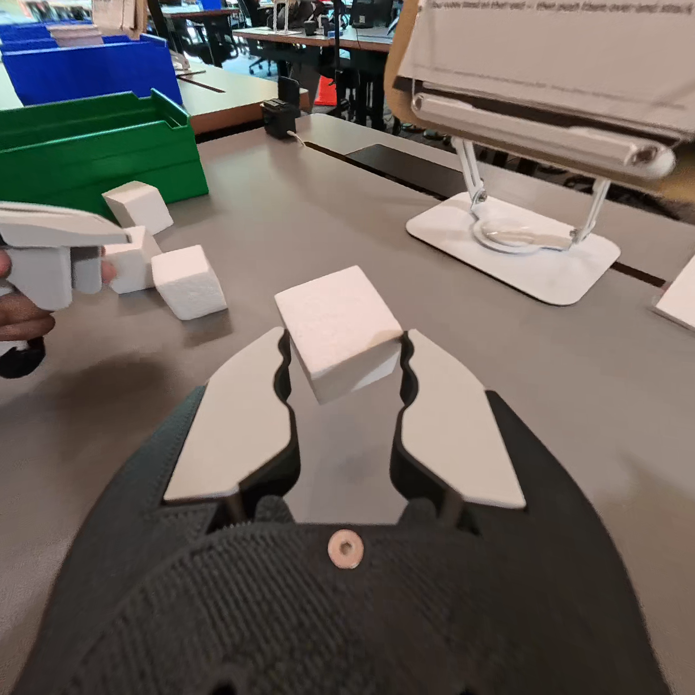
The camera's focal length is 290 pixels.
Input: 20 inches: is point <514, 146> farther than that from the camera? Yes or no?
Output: no
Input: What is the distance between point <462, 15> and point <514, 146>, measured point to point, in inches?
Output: Somewhere around 4.8 inches.
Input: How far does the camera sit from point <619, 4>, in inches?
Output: It's 7.4 inches away.
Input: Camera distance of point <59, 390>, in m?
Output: It's 0.250 metres away.
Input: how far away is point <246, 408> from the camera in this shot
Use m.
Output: Looks like 0.084 metres.
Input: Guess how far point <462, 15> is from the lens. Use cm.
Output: 24.8 centimetres or so.
